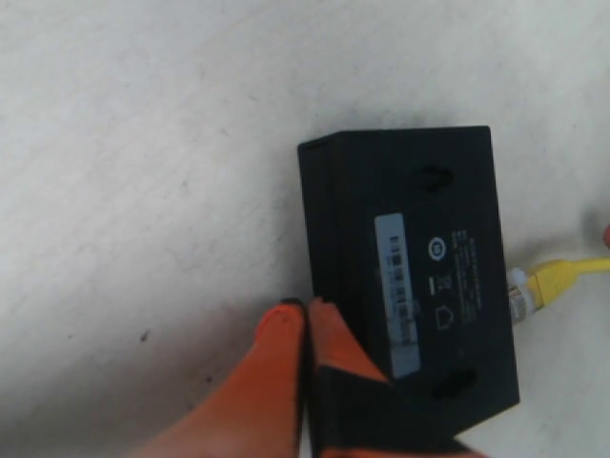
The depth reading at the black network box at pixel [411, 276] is 0.121 m.
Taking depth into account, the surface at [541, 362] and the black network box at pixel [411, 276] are 0.109 m apart.
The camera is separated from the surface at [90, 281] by 0.105 m.
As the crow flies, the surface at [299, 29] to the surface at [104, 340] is 0.098 m.
